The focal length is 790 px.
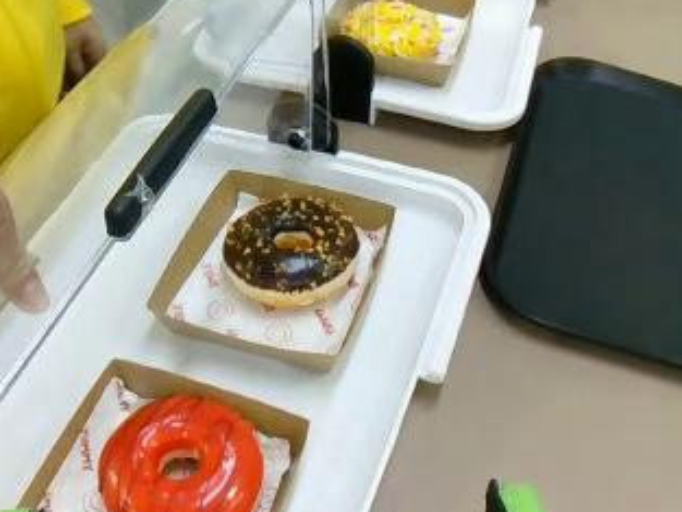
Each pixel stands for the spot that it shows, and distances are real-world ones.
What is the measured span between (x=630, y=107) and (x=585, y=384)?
1.084ft

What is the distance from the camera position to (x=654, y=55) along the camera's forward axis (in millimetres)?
791

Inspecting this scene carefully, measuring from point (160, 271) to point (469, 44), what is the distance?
0.407m

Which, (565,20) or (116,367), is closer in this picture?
(116,367)

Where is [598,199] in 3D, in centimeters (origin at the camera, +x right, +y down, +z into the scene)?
(21.3, -4.7, 63.0)

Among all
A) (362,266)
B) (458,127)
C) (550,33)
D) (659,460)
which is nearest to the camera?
(659,460)

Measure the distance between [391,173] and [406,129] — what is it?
9.3 centimetres

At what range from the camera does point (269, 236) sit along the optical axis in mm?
542

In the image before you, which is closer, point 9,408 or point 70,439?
point 70,439

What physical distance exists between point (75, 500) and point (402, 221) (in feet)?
1.018

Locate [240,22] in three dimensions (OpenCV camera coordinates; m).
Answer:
(-0.057, -0.139, 0.453)

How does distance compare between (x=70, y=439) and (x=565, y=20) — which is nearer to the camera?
(x=70, y=439)

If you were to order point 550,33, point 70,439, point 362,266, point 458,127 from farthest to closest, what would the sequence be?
1. point 550,33
2. point 458,127
3. point 362,266
4. point 70,439

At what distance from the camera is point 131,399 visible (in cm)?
46.1

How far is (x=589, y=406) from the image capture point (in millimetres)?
495

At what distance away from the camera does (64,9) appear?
638 millimetres

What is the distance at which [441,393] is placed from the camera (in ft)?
1.633

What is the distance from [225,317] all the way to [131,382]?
87mm

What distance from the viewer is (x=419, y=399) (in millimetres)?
494

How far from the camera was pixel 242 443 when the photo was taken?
419 millimetres

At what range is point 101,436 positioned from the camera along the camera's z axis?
0.440m

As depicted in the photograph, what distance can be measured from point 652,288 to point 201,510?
0.370 m

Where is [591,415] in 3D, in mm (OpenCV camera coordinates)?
(165, 101, 491)
